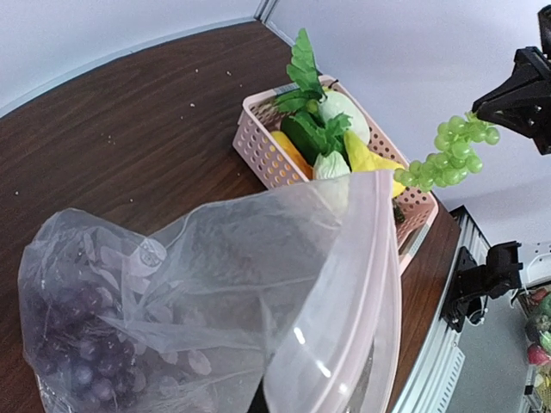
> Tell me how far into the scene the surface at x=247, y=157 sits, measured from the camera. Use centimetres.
39.2 cm
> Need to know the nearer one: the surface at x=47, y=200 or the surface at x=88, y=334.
The surface at x=88, y=334
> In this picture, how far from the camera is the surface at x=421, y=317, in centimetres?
44.2 cm
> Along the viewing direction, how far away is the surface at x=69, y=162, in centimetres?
29.1 cm
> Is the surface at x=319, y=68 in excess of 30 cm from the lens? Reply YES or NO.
YES
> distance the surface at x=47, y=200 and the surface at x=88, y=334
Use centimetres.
16.5 cm
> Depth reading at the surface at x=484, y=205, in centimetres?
60.2 cm
